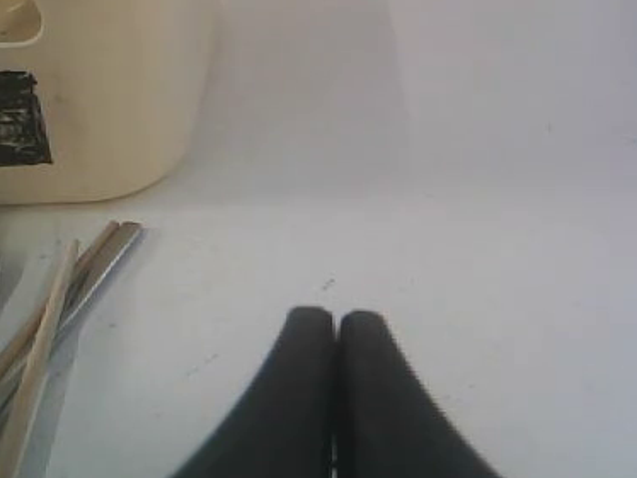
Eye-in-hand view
Q: Depth comparison between pixel (5,414) and pixel (419,225): which is farther? Tell me briefly.
A: Probably pixel (419,225).
Q: Depth estimate for pixel (460,419), please. Measure in inches. Answer in a sentence.
A: It's about 11.6 in away.
Q: distance camera pixel (615,283)
Measure in inches. Answer in a sentence.
A: I'd say 13.2 in.
Q: Tell me the distance between the camera and pixel (205,7). Measure in inches. Tell me briefly.
A: About 17.7 in from the camera.
Q: Depth of pixel (21,191) from the viewer (inches)? Tell me briefly.
A: Maybe 15.2 in.
Q: Let me check the distance from pixel (5,414) to pixel (615,283). Measure in inches. Tell me briefly.
A: Around 9.1 in, point to point.
Q: Range to pixel (326,73) (inches)? Tell me briefly.
A: Looks like 18.6 in.
